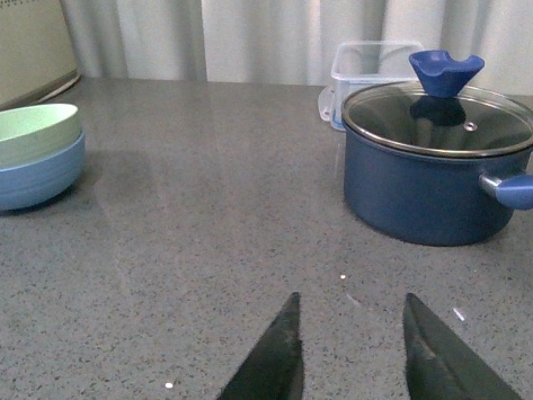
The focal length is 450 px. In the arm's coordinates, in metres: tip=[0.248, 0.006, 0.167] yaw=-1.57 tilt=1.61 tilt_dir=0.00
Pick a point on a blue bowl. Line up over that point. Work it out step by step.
Blue bowl: at (14, 177)
Spot straight below the gripper: below the picture
Error right in the picture: about -0.263 m
Error up in the picture: about 0.272 m
Picture right, in the arm's axes = (cos(yaw), sin(yaw)) = (cos(-1.57), sin(-1.57)) = (0.001, -1.000)
Picture up, in the arm's axes = (-sin(yaw), cos(yaw)) = (1.000, 0.001)
Move = error right * picture right + error up * picture up = -0.263 * (0.001, -1.000) + 0.272 * (1.000, 0.001) = (0.272, 0.263) m
Goal = tip + move = (0.248, 0.006) + (0.272, 0.263) = (0.520, 0.269) m
Distance to move = sqrt(0.272^2 + 0.263^2) = 0.378 m
Already lined up (within 0.02 m)? 0.378 >= 0.02, so no
